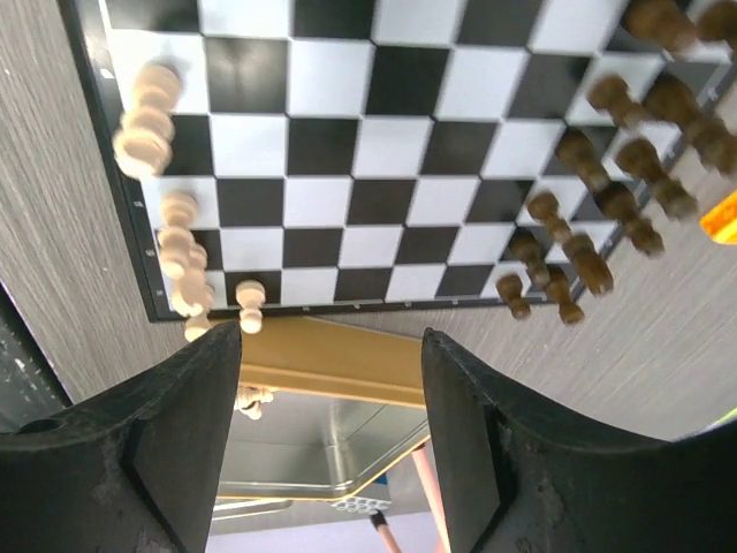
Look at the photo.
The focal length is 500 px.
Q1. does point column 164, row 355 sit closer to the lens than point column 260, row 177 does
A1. No.

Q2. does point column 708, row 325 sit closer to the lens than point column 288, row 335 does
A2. No.

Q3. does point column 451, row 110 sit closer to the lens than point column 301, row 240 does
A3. Yes.

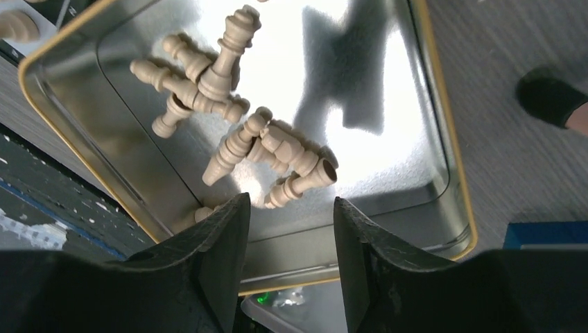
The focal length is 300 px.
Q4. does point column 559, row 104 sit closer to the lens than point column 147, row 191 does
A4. Yes.

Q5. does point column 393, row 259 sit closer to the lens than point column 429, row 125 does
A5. Yes.

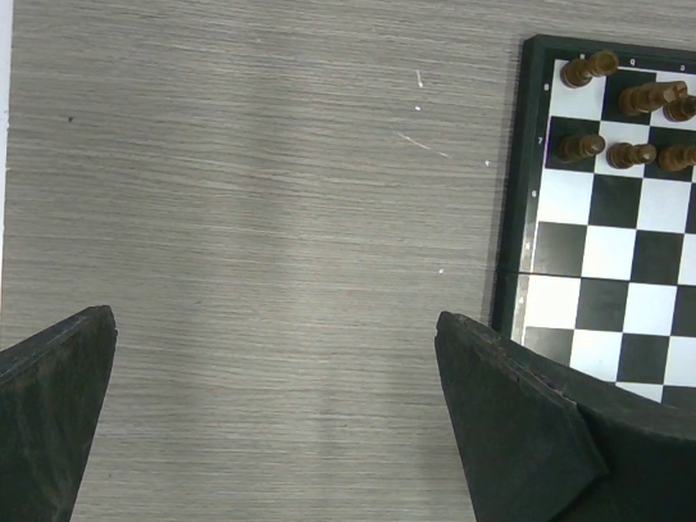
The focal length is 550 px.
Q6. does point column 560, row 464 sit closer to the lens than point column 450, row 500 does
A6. Yes.

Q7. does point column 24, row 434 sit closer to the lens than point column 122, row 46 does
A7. Yes.

